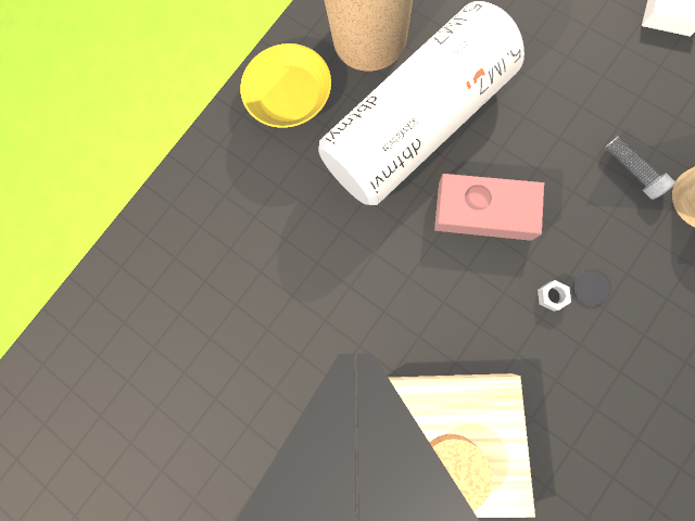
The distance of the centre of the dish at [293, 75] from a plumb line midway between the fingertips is 0.19 meters.
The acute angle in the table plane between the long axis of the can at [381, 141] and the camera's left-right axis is 44 degrees.
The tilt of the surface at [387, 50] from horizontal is 88 degrees.
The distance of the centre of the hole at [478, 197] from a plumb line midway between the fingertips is 0.12 meters.
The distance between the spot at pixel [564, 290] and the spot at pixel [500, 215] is 0.06 meters.
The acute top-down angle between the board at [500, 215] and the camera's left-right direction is 7 degrees.
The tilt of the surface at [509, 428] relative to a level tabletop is 0 degrees.
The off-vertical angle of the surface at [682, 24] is 0 degrees.
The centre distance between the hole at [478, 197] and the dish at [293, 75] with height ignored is 0.15 meters.
